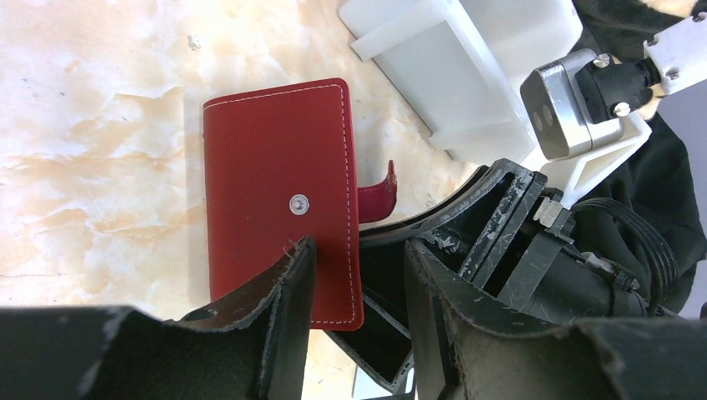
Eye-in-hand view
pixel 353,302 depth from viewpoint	14.5 cm
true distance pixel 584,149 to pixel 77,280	22.1 cm
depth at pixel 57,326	3.4 cm
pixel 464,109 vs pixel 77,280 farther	Pixel 464,109
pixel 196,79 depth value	18.1 cm
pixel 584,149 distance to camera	14.9 cm
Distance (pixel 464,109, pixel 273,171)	14.5 cm
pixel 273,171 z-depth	15.2 cm
